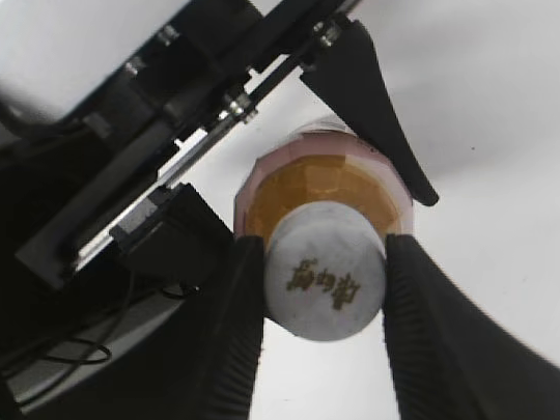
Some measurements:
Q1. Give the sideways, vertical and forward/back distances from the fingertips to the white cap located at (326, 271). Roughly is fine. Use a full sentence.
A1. Getting the fingertips onto the white cap located at (326, 271) requires moving 0 mm to the left, 5 mm up and 5 mm back.

